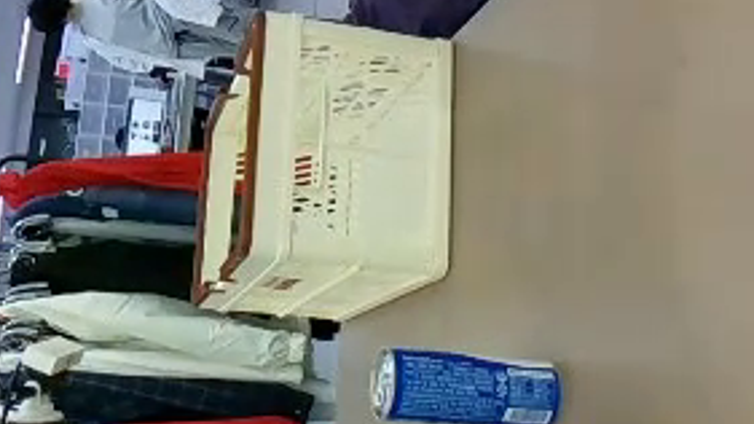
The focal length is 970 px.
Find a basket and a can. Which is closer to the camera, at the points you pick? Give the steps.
Basket: pixel (344, 191), depth: about 91.0 cm
Can: pixel (468, 390), depth: about 68.1 cm
Depths: 68.1 < 91.0
Closer to the camera: can
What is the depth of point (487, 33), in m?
0.86
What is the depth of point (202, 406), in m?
2.22
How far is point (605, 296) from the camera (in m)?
0.63
